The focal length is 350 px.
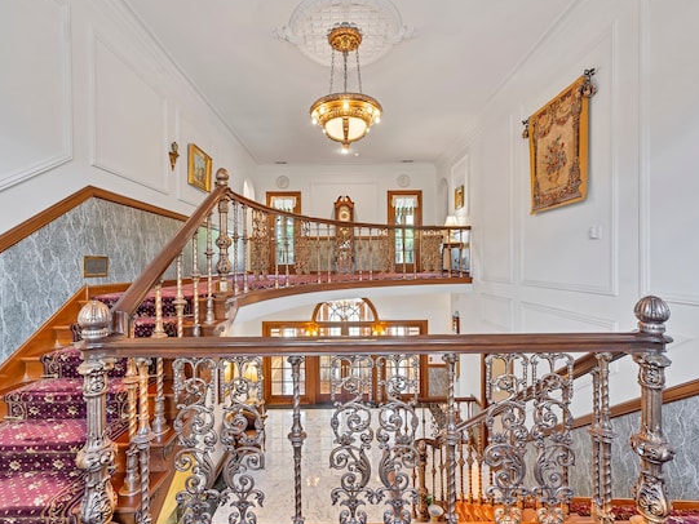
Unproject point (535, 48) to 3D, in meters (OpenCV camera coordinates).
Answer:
(1.99, -2.29, 3.82)

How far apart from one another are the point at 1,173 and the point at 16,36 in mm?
943

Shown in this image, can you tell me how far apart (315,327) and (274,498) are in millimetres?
3748

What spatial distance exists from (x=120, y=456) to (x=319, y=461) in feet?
13.5

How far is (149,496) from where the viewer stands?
56.3 inches

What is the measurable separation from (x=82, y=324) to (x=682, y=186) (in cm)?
330

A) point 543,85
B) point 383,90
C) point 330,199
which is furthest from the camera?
point 330,199

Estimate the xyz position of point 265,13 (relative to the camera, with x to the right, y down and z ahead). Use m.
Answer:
(-0.79, -2.31, 3.26)

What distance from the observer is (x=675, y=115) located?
7.57ft

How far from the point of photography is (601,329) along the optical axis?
2981mm

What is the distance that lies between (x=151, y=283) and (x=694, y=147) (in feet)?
10.4

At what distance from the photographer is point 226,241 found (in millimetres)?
2566

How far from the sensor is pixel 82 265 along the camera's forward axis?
110 inches

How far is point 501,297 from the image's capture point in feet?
16.0

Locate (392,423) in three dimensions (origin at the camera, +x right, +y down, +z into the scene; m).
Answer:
(0.17, 0.64, 1.36)

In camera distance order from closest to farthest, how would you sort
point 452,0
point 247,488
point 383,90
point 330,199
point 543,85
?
point 247,488
point 452,0
point 543,85
point 383,90
point 330,199

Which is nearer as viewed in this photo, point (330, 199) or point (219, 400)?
point (219, 400)

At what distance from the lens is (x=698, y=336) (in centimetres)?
220

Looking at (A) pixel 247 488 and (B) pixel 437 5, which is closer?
(A) pixel 247 488

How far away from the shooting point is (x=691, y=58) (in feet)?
7.17

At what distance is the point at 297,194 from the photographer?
8.36 meters

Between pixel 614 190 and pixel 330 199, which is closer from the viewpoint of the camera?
pixel 614 190

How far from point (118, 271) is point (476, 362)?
5286mm
